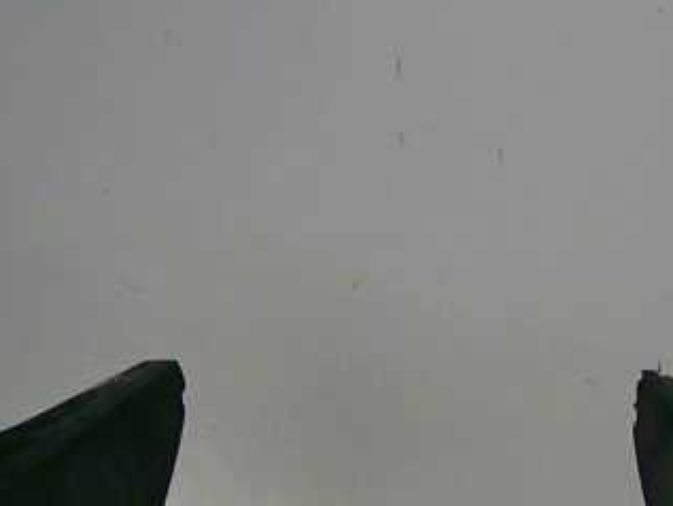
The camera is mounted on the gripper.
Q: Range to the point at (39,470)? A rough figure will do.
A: about 101 mm
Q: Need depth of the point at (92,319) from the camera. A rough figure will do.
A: about 425 mm
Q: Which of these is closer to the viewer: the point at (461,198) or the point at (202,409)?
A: the point at (202,409)
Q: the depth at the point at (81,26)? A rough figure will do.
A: about 507 mm
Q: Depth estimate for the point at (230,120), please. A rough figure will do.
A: about 494 mm
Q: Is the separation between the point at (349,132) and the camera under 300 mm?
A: no
